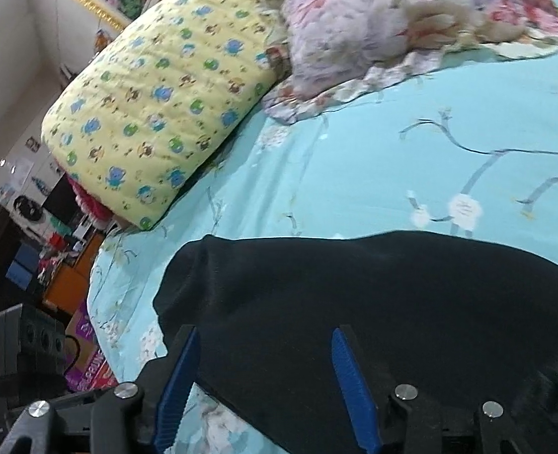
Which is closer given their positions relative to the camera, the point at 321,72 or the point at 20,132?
the point at 321,72

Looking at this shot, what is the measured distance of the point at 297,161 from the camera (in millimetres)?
386

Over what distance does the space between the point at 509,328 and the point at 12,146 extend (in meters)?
3.290

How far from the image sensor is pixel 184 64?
0.488 meters

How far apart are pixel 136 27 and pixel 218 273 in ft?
1.938

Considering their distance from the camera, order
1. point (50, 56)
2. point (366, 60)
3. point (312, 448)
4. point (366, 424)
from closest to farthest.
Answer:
point (366, 424), point (312, 448), point (366, 60), point (50, 56)

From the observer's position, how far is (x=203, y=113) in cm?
49.2

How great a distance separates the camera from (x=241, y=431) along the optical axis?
197 mm

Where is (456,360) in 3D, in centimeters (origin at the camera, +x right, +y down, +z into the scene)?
(9.4, 6.7, 13.2)

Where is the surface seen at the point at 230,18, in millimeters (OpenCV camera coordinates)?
(-88, -404, 494)

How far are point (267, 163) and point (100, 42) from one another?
1.658 meters

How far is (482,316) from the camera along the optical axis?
135mm

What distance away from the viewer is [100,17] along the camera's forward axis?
3.573 feet

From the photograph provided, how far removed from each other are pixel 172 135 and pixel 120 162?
0.098m

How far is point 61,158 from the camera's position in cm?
44.8

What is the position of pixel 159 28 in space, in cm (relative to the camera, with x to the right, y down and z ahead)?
(-22.8, -39.8, 49.0)

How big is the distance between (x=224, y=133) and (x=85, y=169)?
253mm

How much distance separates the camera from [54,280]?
6.344 ft

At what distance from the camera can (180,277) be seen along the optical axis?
1.080ft

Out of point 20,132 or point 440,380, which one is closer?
point 440,380

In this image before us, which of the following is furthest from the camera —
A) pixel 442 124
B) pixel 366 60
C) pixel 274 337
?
pixel 366 60

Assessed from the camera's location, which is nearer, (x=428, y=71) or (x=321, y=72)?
(x=428, y=71)

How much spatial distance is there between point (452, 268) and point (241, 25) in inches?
21.69
